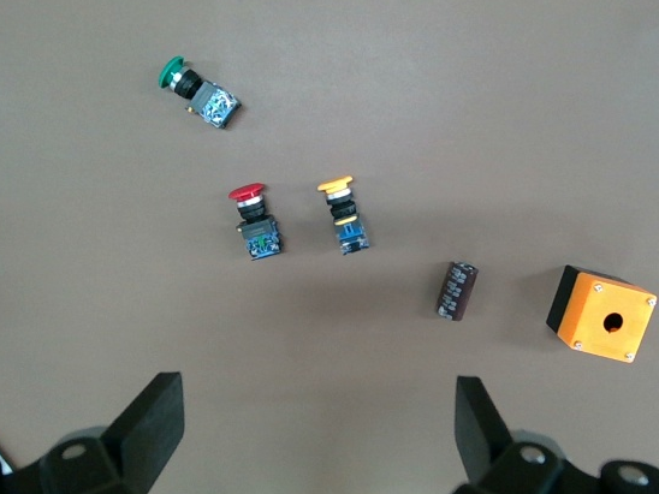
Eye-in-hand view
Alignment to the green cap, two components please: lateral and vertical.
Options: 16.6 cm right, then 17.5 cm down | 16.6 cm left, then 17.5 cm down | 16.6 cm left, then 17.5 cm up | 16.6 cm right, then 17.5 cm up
16.6 cm left, then 17.5 cm up
